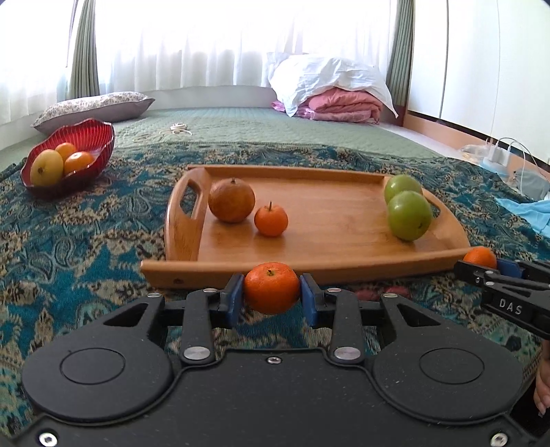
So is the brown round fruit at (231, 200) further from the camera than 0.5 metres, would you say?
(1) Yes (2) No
2
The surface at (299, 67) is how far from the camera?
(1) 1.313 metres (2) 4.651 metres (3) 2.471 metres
1
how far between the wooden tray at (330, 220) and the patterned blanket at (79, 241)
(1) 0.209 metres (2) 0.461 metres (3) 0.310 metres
3
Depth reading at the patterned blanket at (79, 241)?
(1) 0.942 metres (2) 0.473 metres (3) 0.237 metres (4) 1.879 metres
3
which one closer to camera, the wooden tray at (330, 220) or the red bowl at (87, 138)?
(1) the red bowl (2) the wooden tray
2
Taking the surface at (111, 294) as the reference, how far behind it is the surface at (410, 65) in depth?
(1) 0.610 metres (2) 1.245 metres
2
